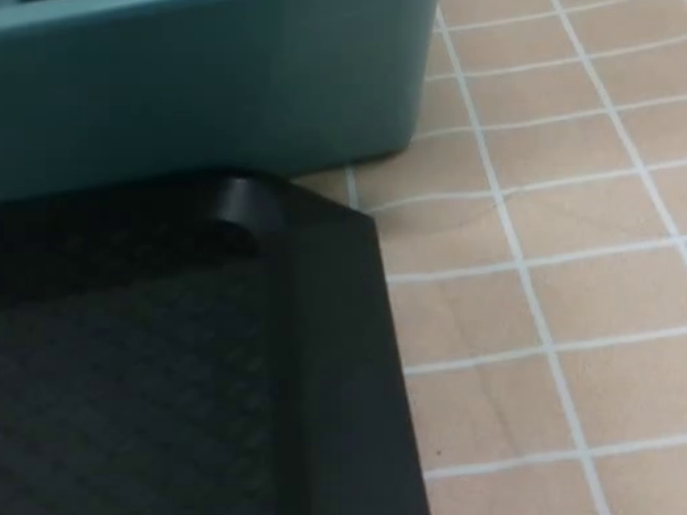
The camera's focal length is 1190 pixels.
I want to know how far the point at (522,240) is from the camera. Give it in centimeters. about 39.3 centimetres
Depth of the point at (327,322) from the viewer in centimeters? about 31.9 centimetres
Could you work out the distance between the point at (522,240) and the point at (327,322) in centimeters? about 10.0 centimetres
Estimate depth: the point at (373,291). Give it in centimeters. about 32.7 centimetres
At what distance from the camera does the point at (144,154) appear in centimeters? about 41.5 centimetres
